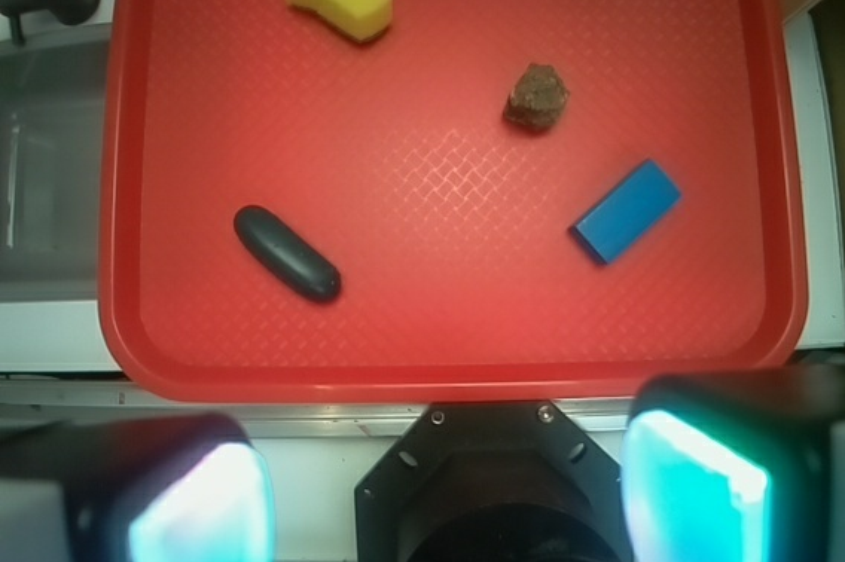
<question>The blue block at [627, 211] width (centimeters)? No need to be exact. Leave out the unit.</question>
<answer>3</answer>
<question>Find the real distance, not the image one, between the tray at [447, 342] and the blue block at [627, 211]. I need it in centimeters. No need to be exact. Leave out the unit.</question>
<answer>13</answer>
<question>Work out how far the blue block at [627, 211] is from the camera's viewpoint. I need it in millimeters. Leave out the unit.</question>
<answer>274</answer>
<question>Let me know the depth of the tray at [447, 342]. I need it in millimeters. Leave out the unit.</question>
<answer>280</answer>
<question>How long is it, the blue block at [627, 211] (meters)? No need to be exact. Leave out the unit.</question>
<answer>0.06</answer>
